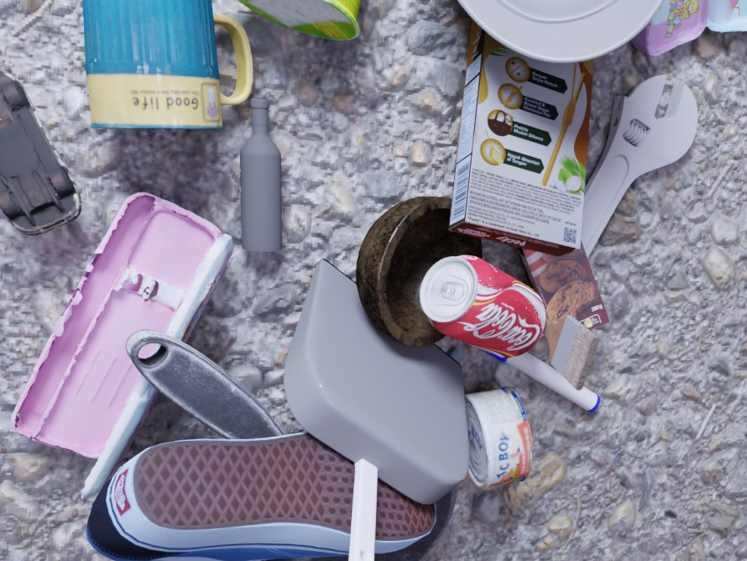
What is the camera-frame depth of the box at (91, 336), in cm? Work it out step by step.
Opposite edges: (224, 233), (81, 498)
Physical size across the view ≈ 21.1 cm
Size in the image = √((224 − 81)² + (498 − 233)²) = 301 px
Focal length ≈ 770 px
Distance = focal length × physical size ÷ size in the image = 770 × 21.1 ÷ 301 = 54.0 cm
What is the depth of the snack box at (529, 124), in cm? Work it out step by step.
Opposite edges: (473, 23), (567, 252)
Physical size across the view ≈ 19.9 cm
Size in the image = √((567 − 473)² + (252 − 23)²) = 248 px
Distance = focal length × physical size ÷ size in the image = 770 × 19.9 ÷ 248 = 61.8 cm
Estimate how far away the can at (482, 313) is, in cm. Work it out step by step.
Opposite edges: (425, 273), (539, 339)
Physical size across the view ≈ 10.4 cm
Size in the image = √((539 − 425)² + (339 − 273)²) = 132 px
Distance = focal length × physical size ÷ size in the image = 770 × 10.4 ÷ 132 = 60.7 cm
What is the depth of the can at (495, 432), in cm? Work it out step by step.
Opposite edges: (498, 388), (502, 486)
Physical size across the view ≈ 8.7 cm
Size in the image = √((502 − 498)² + (486 − 388)²) = 98 px
Distance = focal length × physical size ÷ size in the image = 770 × 8.7 ÷ 98 = 68.4 cm
